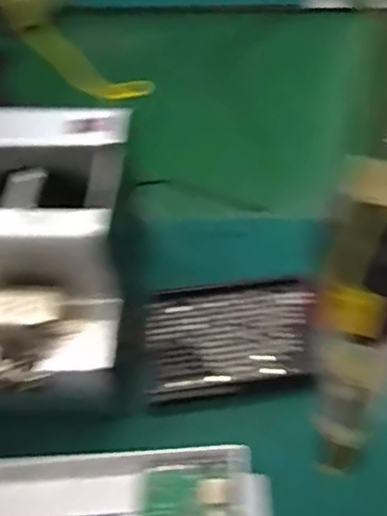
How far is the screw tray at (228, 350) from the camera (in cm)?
48.2
